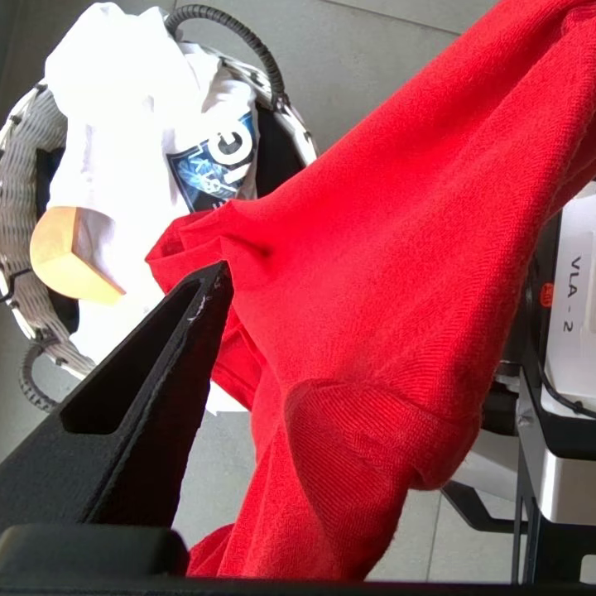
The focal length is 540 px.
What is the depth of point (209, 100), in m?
0.569
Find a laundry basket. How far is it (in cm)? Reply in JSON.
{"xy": [35, 127], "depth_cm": 58.2}
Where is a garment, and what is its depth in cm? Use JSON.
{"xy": [156, 106], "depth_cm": 57.1}
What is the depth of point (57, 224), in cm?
56.1
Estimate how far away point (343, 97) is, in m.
0.971
